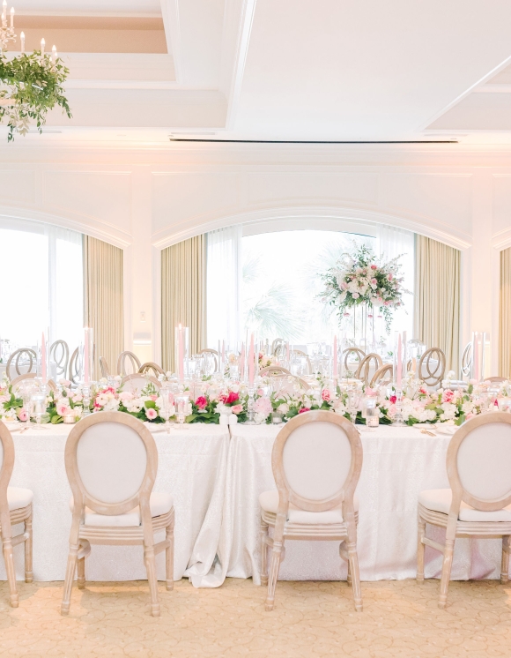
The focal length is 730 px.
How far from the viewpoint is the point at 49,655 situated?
3293 mm

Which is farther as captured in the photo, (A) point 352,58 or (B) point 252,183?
(B) point 252,183

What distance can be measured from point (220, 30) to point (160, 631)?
5066 mm

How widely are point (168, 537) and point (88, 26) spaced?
18.2ft

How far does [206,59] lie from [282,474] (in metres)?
4.98

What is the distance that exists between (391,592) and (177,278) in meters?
7.13

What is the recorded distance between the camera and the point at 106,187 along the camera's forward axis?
33.7 feet

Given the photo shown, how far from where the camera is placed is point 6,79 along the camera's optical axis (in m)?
4.65

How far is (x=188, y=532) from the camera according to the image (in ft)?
14.2

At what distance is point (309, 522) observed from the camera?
381 cm

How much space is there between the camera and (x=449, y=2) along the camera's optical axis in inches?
199

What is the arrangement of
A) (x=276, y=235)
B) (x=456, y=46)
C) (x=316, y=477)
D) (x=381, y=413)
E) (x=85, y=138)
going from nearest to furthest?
(x=316, y=477)
(x=381, y=413)
(x=456, y=46)
(x=85, y=138)
(x=276, y=235)

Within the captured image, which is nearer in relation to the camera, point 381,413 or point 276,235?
point 381,413

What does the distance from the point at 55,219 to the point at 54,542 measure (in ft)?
22.3

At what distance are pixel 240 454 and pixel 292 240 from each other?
8470 mm

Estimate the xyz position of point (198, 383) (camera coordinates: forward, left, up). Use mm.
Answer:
(5043, 393, -374)

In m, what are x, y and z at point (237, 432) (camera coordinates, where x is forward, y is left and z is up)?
(4.39, 0.11, -0.62)

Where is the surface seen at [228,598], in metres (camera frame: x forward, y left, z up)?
(4.00, 0.15, -1.48)

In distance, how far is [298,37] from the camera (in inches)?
226

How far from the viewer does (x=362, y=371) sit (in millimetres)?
9117

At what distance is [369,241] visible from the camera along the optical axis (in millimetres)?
12039

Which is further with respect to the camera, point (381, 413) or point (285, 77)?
point (285, 77)

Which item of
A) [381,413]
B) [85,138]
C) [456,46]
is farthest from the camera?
[85,138]
